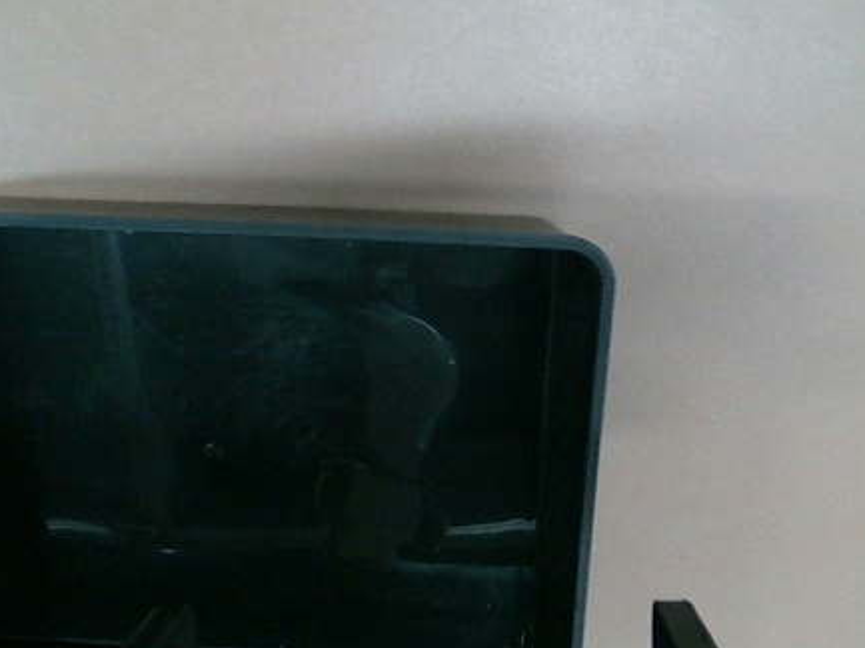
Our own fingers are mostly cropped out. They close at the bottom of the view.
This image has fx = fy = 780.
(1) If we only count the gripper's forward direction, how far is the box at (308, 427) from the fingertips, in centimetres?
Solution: About 19.0cm along the axis.
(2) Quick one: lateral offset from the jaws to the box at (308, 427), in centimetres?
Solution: It comes to 6.4cm left.
